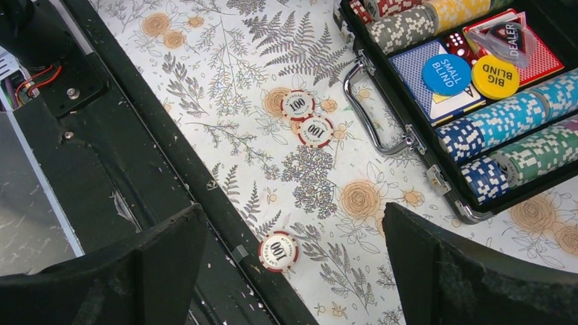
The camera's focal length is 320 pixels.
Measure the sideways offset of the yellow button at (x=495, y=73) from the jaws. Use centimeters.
Probably 20.9 centimeters right.
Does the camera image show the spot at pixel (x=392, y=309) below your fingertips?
Yes.
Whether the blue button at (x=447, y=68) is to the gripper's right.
Yes
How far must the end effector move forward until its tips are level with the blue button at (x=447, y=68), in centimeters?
The blue button at (x=447, y=68): 22.1 centimeters.
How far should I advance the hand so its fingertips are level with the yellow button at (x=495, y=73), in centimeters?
Close to 20.9 centimeters.
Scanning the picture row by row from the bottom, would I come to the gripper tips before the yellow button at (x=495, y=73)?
Yes.
